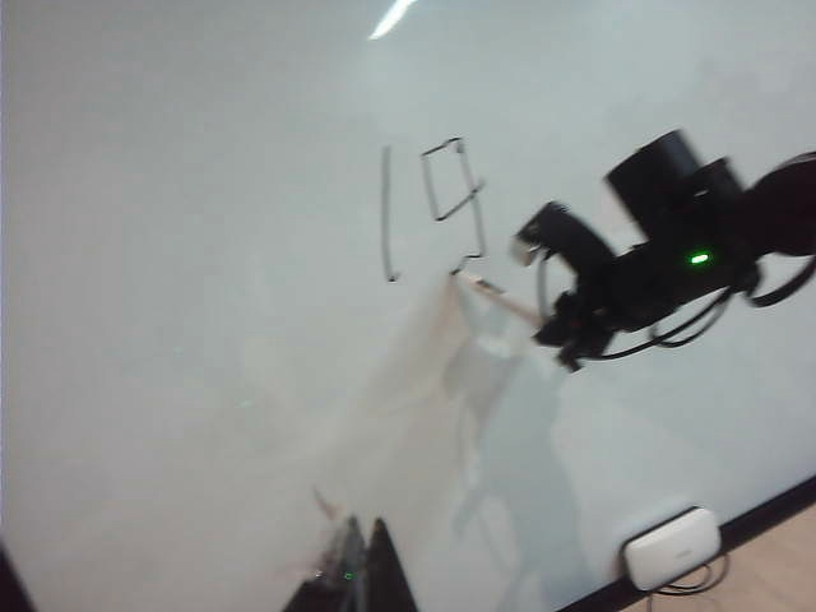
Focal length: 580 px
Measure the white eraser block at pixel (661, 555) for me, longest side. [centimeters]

~12.7 cm

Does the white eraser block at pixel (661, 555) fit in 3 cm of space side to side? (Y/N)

N

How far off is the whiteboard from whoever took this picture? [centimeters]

~54.0 cm

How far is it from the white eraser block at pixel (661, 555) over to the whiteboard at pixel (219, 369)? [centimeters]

~55.3 cm

